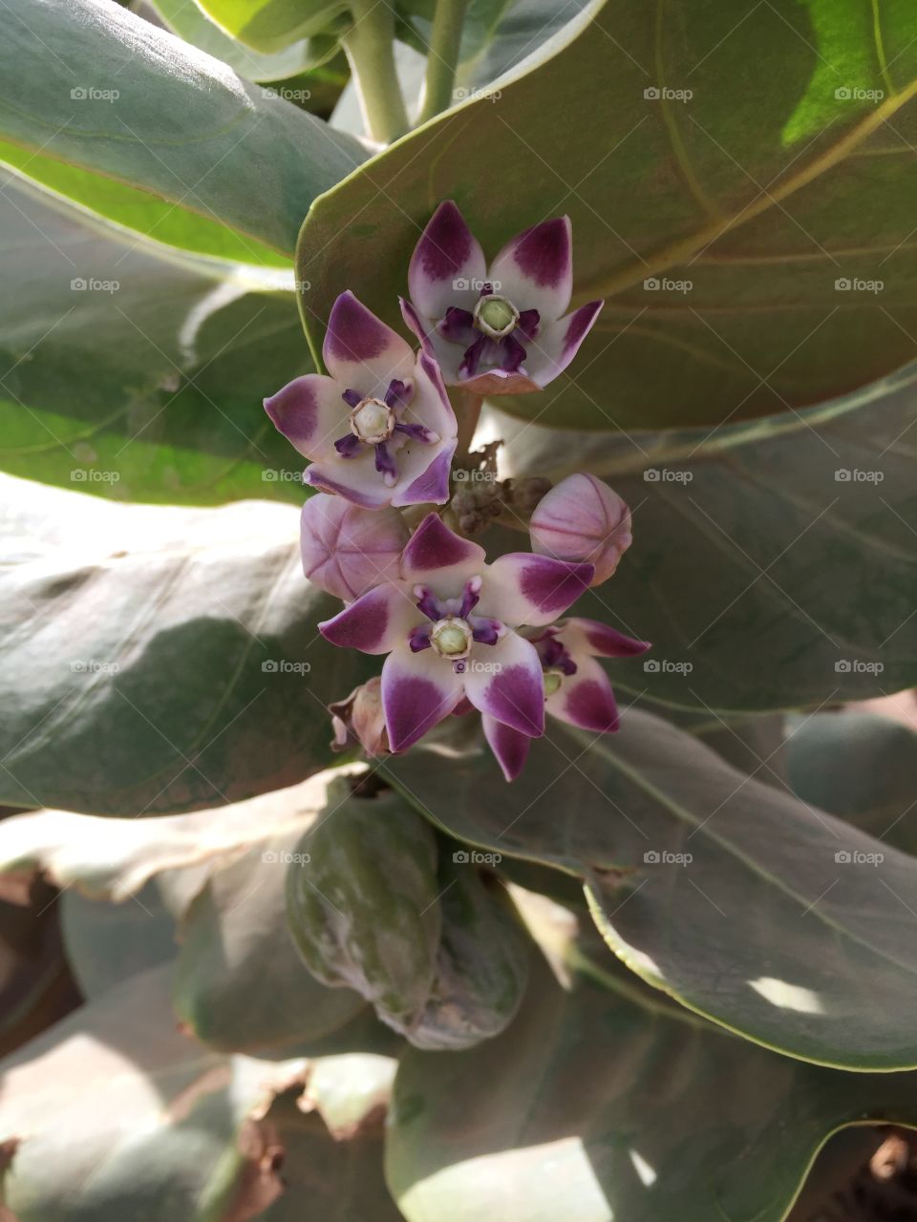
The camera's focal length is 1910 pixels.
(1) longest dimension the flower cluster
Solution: 8.2 centimetres
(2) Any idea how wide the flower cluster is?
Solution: 4.4 centimetres
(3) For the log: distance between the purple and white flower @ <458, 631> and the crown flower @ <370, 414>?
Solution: 3.3 centimetres
